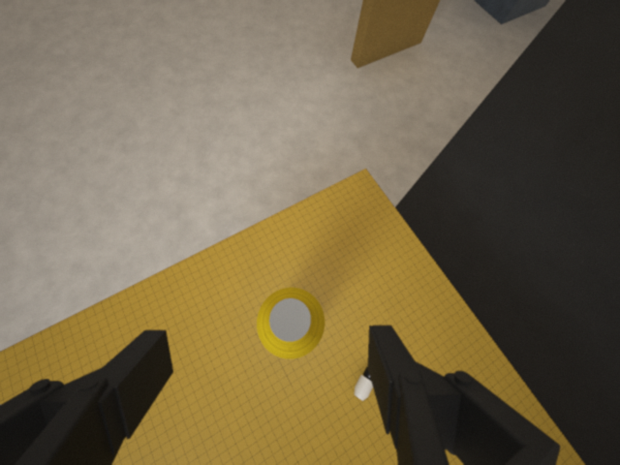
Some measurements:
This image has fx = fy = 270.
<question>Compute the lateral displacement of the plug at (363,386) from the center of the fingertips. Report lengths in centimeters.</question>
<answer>Estimate: 8.4 centimetres to the right.</answer>
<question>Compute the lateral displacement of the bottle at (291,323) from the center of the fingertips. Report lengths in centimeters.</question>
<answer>Estimate: 0.4 centimetres to the right.</answer>
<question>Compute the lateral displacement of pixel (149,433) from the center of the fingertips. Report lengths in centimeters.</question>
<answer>Estimate: 17.4 centimetres to the left.</answer>
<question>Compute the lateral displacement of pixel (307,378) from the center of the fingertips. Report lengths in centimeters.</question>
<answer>Estimate: 1.4 centimetres to the right.</answer>
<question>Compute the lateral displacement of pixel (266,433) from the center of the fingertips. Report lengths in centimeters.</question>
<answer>Estimate: 3.5 centimetres to the left.</answer>
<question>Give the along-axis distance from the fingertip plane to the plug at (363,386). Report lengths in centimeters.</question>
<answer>Something like 17.8 centimetres.</answer>
